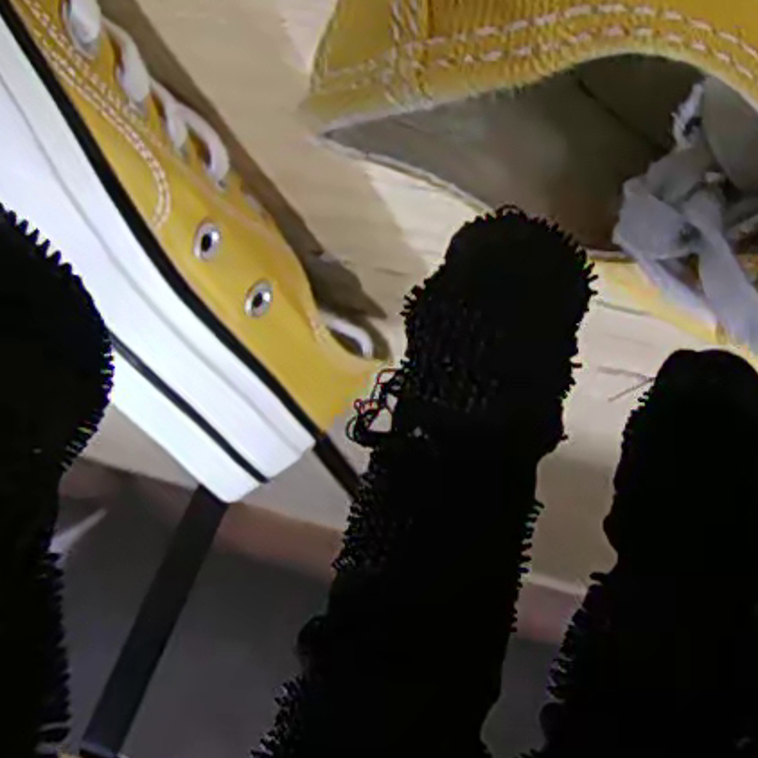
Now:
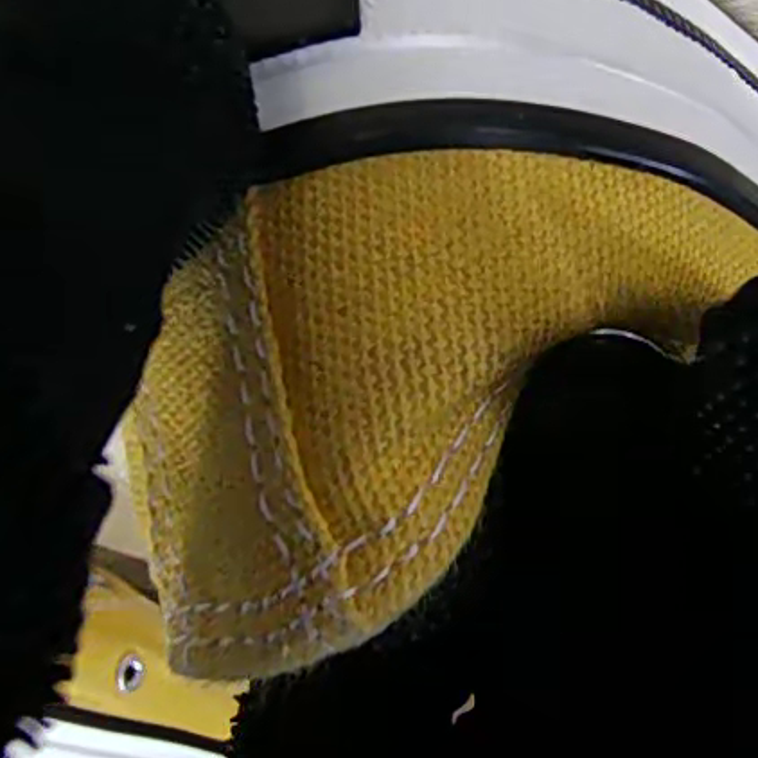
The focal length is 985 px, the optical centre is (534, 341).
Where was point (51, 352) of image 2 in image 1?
on the gripper
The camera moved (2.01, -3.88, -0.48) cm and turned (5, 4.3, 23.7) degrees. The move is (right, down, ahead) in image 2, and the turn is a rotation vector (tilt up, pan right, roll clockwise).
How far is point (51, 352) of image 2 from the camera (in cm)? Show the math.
In image 1: it moves with the camera, so can't triangulate
Estimated depth ≈ 5.9 cm
